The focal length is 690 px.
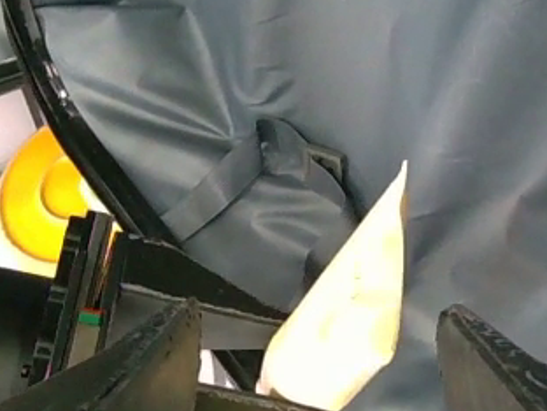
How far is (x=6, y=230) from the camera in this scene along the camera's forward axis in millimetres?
703

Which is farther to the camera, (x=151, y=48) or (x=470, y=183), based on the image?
(x=151, y=48)

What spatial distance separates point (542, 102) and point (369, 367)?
116 millimetres

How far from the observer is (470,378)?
11.5 cm

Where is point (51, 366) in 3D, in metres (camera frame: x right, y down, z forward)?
(-0.070, 0.051, 0.221)

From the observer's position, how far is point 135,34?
464 millimetres

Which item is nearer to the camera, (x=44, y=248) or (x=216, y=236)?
(x=216, y=236)

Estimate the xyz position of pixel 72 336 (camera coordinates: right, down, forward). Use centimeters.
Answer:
(-6.5, 4.3, 22.8)

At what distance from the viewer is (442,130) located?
0.288 m

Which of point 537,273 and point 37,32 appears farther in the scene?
point 37,32

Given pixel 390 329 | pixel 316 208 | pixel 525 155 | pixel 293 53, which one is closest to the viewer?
pixel 390 329

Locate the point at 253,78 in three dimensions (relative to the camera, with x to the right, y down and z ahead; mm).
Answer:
(-11, -75, 409)

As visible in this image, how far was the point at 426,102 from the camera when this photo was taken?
292 millimetres

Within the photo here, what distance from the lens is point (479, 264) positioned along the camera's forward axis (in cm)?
33.1

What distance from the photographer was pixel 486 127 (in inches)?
10.56

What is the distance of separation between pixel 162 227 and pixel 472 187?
214 mm

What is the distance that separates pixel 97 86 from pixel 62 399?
0.406m

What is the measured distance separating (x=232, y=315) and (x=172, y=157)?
9.09 inches

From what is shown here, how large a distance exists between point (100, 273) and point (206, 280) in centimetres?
3.7

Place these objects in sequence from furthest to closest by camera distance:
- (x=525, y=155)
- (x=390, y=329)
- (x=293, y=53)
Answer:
(x=293, y=53) → (x=525, y=155) → (x=390, y=329)

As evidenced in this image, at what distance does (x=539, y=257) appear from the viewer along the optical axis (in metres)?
0.283

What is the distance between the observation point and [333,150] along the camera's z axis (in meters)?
0.394

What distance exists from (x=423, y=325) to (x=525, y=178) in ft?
0.447
